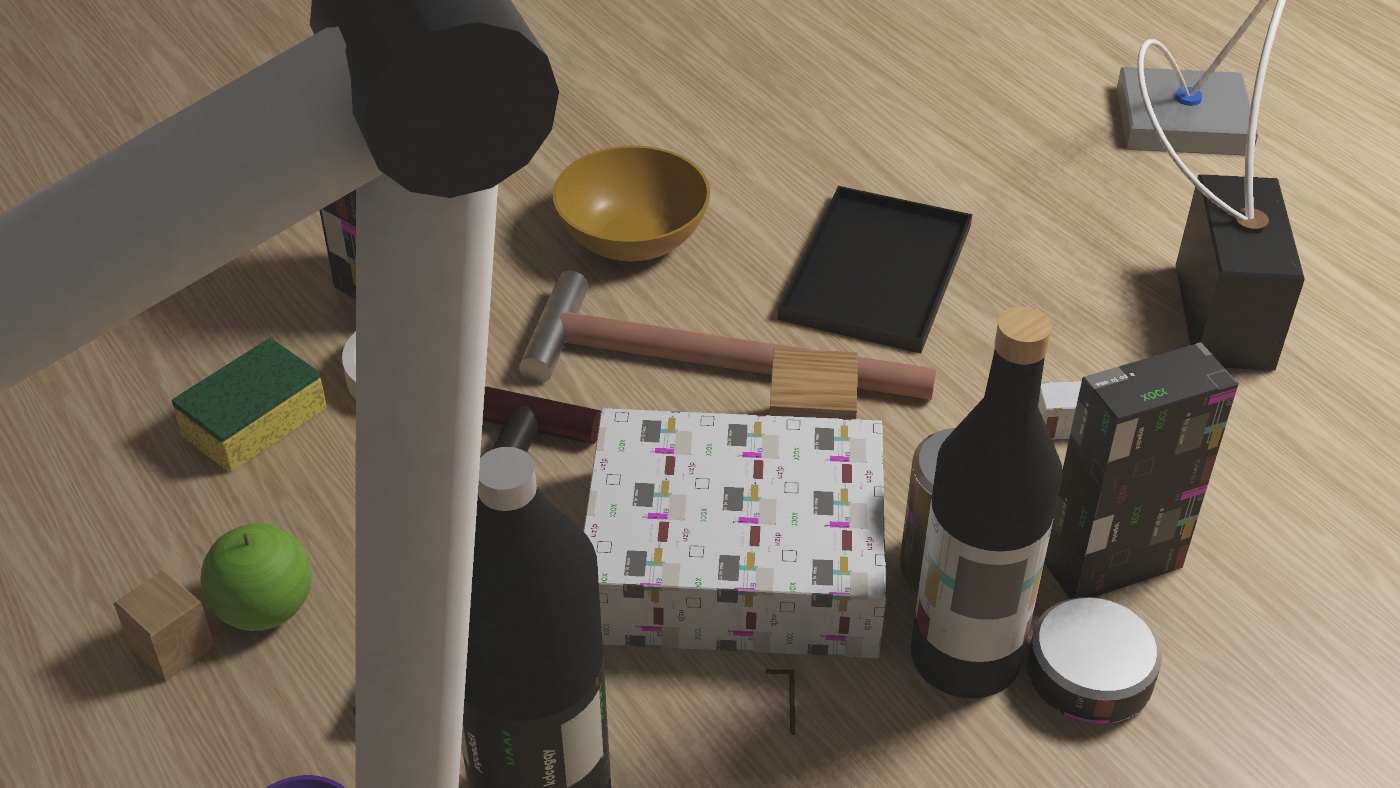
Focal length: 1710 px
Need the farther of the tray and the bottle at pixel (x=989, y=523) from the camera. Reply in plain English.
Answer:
The tray is further away.
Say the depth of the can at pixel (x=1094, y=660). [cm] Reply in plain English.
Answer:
Depth: 112.5 cm.
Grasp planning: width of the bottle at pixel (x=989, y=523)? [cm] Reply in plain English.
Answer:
Around 7.3 cm across.
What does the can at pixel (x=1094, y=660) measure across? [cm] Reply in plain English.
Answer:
Close to 8.3 cm.
